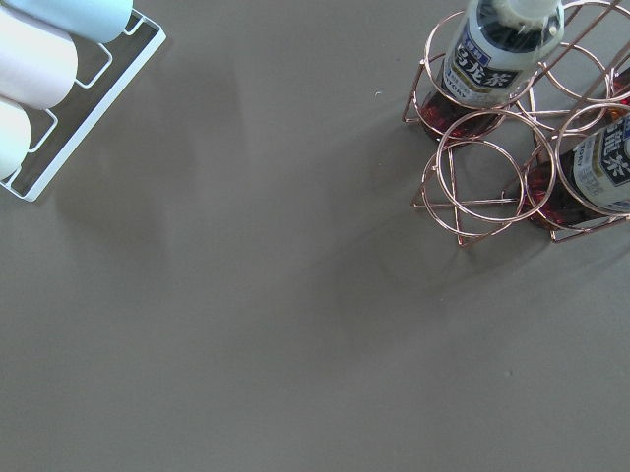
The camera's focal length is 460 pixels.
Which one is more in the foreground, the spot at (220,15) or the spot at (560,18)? The spot at (560,18), by the look of it.
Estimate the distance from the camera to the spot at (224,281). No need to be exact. Maybe 442mm.
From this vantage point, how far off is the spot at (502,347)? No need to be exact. 419mm or so.
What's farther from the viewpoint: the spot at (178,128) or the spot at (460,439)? The spot at (178,128), it's more distant.
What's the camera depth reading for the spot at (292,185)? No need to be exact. 457mm from the camera.
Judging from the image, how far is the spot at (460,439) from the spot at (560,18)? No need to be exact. Close to 339mm.
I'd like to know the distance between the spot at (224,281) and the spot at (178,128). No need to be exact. My estimate is 168mm.
